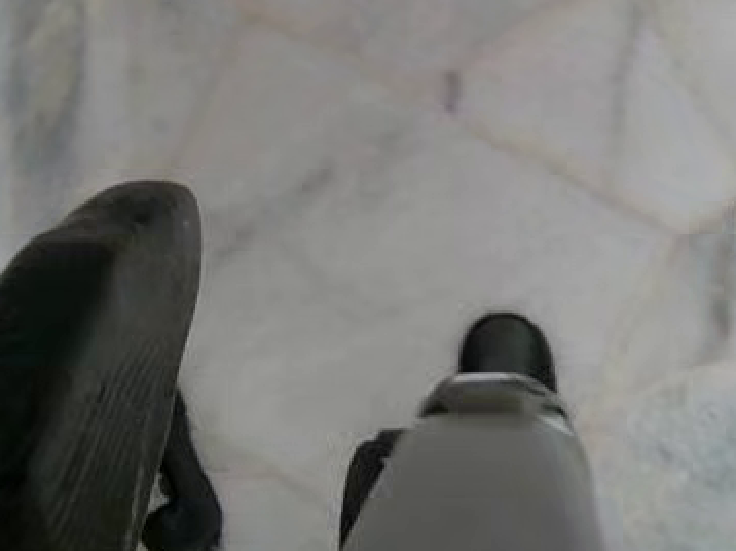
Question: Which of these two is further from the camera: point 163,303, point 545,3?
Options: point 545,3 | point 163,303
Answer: point 545,3

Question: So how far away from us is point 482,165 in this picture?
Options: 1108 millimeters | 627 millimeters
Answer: 627 millimeters

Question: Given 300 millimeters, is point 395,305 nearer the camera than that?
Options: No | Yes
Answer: No

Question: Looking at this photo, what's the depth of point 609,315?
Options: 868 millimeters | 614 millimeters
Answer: 614 millimeters

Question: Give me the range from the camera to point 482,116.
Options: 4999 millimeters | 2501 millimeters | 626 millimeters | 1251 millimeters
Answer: 626 millimeters

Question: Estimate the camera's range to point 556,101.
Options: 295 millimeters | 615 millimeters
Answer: 615 millimeters

